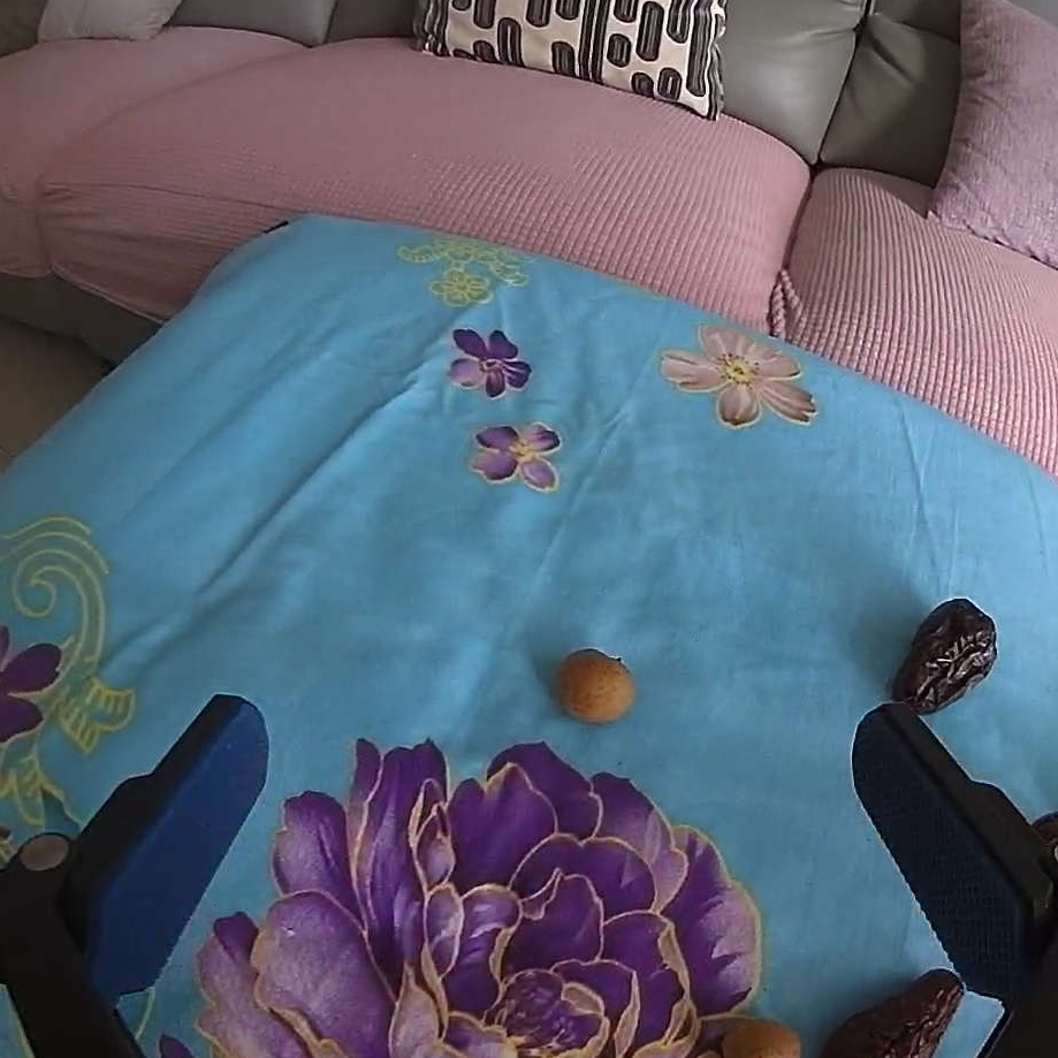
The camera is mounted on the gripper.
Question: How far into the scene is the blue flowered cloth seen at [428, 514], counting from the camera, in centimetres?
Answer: Close to 28.1 cm.

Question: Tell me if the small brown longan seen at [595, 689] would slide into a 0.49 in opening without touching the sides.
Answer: no

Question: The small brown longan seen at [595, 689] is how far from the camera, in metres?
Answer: 0.227 m.

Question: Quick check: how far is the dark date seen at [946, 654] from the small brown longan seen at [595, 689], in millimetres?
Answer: My estimate is 148 mm.

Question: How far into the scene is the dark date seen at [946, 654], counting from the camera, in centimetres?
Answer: Roughly 25.1 cm from the viewpoint.

